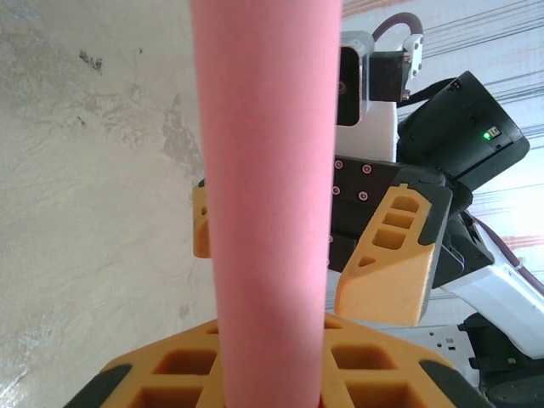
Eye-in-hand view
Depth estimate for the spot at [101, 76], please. I'd estimate 0.354 metres.
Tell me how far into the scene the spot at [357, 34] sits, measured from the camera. I'd say 0.160 metres.
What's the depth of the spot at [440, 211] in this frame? Roughly 0.138 metres from the viewpoint.
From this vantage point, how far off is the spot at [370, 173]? Close to 0.179 metres.
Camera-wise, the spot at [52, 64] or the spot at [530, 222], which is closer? The spot at [52, 64].
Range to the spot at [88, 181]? Somewhere near 0.314 metres.
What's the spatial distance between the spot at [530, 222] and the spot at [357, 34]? Around 0.679 metres, point to point.
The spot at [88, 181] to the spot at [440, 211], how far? About 0.302 metres, straight-line.
